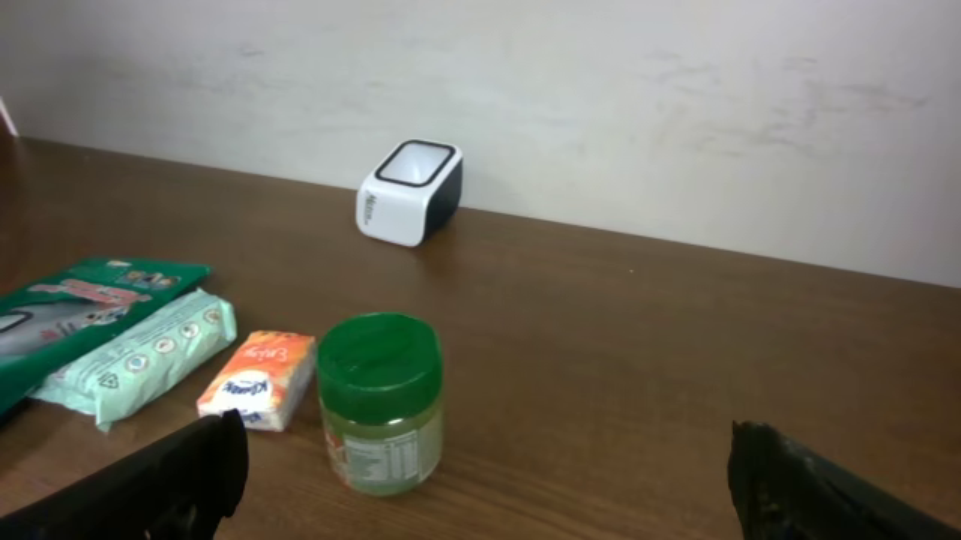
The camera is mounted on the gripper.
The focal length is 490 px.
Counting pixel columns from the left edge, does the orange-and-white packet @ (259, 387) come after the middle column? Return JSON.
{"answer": "no"}

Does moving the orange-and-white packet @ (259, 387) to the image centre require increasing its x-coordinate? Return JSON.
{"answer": "yes"}

